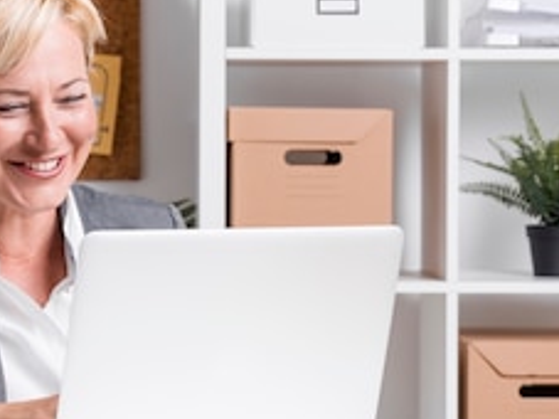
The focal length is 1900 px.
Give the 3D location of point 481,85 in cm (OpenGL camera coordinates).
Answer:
(39, 24, -368)

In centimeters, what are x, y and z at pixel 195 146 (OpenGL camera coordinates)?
(-16, 12, -363)

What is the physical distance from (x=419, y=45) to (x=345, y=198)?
0.29 metres

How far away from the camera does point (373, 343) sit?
5.91ft

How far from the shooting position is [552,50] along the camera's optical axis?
3.32 metres

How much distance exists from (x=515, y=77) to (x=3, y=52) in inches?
65.0

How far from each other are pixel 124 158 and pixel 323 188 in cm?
48

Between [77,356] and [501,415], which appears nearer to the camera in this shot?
[77,356]

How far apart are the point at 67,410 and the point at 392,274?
34cm

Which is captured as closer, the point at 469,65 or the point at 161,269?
the point at 161,269

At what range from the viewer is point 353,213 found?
10.9ft

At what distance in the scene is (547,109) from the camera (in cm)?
370

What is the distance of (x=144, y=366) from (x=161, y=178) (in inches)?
78.1

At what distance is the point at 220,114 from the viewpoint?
3.27 meters

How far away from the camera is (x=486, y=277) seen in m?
3.44

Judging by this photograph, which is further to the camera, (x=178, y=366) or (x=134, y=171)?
(x=134, y=171)

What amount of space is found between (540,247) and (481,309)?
11.0 inches

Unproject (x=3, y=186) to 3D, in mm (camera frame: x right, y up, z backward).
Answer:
(-332, 28, -2275)

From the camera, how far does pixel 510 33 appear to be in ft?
11.0

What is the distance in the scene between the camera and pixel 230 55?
3.28 meters

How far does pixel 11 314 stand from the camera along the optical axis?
2305mm
